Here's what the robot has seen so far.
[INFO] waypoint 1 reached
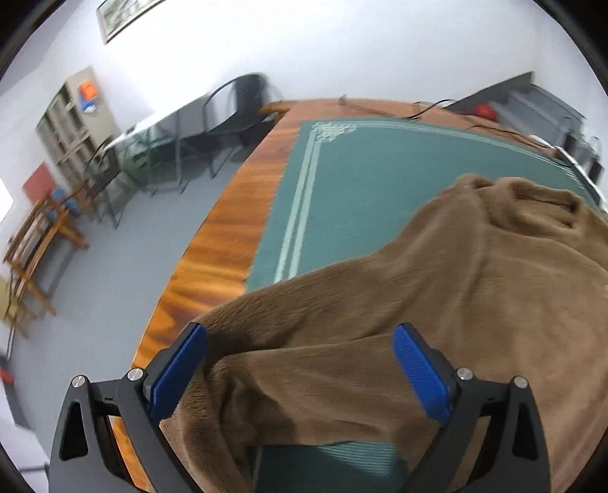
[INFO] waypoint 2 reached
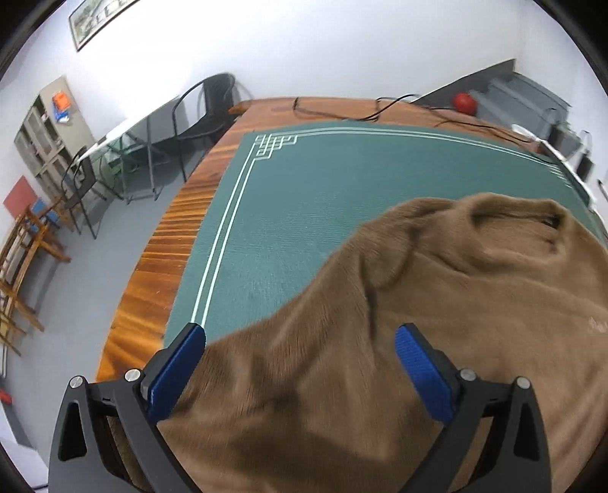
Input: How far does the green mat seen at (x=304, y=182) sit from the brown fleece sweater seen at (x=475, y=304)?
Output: 22.0 cm
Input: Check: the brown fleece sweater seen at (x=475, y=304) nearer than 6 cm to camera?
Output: no
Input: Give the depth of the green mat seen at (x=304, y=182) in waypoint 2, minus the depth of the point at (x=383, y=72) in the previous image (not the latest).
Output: -98.3 cm
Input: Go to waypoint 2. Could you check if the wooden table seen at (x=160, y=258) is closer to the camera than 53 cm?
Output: yes
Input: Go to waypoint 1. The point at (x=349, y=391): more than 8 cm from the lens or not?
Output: yes
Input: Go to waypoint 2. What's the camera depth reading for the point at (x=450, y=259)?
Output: 15.9 cm
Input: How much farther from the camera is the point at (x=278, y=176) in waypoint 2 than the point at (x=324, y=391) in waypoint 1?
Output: 16.1 cm
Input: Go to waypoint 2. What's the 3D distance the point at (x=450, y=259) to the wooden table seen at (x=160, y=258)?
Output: 29.3 cm
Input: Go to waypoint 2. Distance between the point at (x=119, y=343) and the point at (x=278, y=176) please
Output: 27.2 cm
